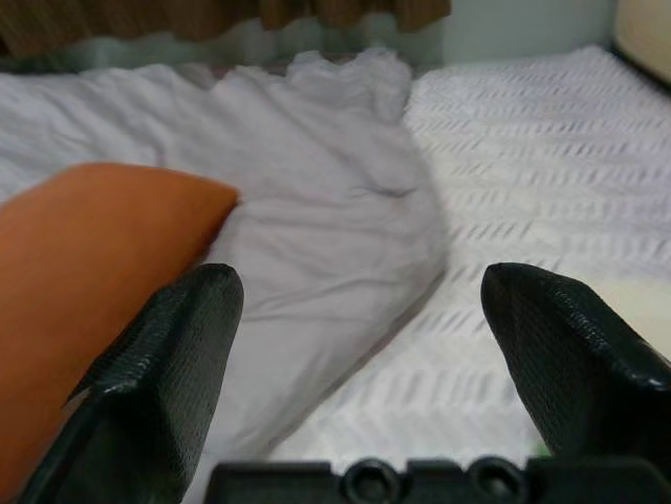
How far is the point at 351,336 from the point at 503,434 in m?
0.141

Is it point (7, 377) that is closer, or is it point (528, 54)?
point (7, 377)

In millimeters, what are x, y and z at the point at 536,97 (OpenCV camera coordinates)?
(364, -275, 767)

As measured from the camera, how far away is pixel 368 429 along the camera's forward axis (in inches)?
13.37

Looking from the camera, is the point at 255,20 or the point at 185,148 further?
the point at 255,20

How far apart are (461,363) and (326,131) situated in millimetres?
434

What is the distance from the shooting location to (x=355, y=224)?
51.9 centimetres

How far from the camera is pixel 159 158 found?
2.293 feet

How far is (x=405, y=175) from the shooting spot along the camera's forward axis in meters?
0.569

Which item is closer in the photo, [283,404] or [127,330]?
[127,330]

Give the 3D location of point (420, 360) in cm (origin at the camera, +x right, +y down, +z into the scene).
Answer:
(7.7, 10.1, 38.2)

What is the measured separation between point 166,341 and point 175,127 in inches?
31.39

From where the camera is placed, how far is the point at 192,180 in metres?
0.525

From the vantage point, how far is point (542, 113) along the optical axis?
71.6cm

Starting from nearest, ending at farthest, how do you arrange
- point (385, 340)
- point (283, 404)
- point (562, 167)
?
point (283, 404) < point (385, 340) < point (562, 167)

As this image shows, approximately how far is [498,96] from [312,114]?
1.159ft

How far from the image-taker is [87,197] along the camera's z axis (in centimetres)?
43.2

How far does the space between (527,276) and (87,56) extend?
3.965 ft

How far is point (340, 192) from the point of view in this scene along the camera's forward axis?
57.3 cm

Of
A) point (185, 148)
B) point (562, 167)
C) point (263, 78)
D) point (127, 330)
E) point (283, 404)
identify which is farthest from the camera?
point (263, 78)

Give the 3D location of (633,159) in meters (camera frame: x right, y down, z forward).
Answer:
(0.414, -0.124, 0.586)

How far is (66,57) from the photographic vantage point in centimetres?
100.9

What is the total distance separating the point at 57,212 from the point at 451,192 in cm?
46.2
